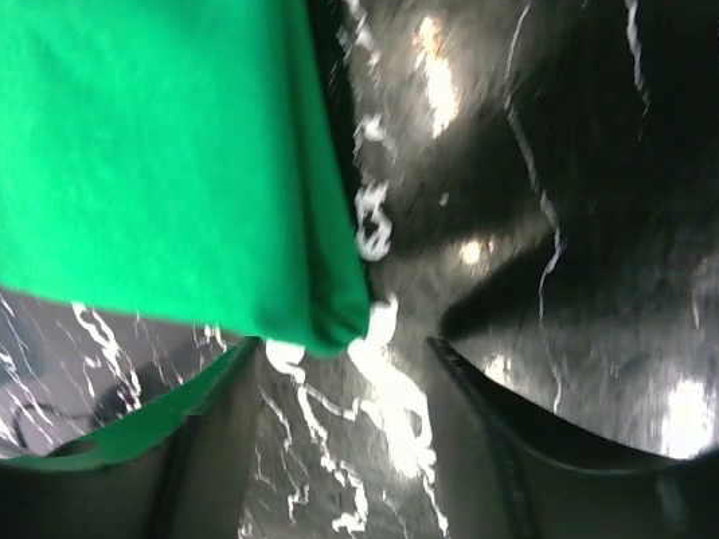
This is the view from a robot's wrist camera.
- Which of the spot at [571, 222] and the spot at [710, 67] is at the greater distance from the camera?
= spot at [571, 222]
- depth of the spot at [601, 225]
[metres]
= 0.113
- Between the spot at [438, 151] and the spot at [601, 225], how far is it? [metres]
= 0.039
- Compute the norm of the vector from the spot at [215, 50] to the spot at [571, 222]. [metres]
= 0.086
- Let me know the depth of the spot at [215, 50]. [metres]
= 0.115
- what depth is the spot at [555, 149] at
[metres]
= 0.109
- need distance the spot at [668, 368] to the spot at [555, 149]
[metres]
= 0.059
- Is the spot at [438, 151] less than 0.09 m from the camera? Reply YES or NO.
= NO
